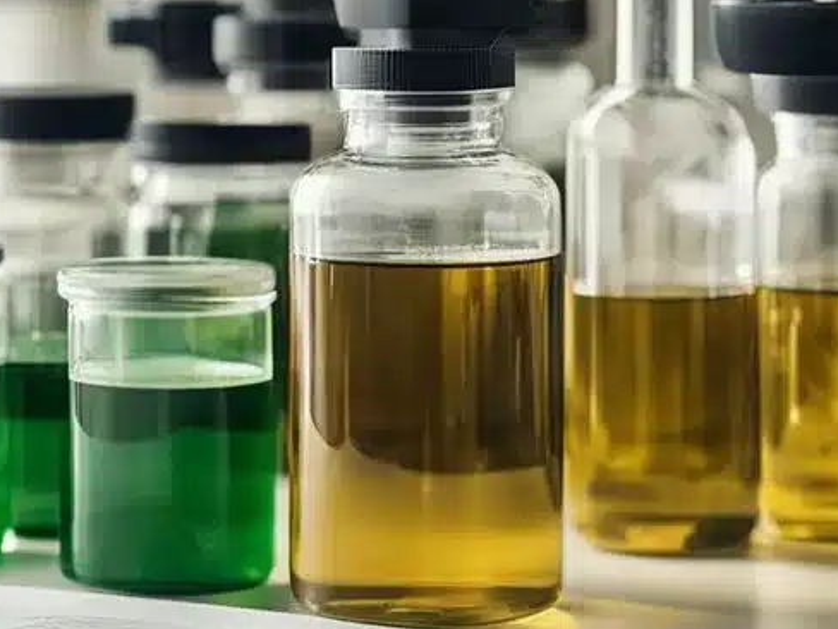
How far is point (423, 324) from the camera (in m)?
0.986
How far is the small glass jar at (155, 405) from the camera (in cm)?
104.5
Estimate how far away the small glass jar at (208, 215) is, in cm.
119.1
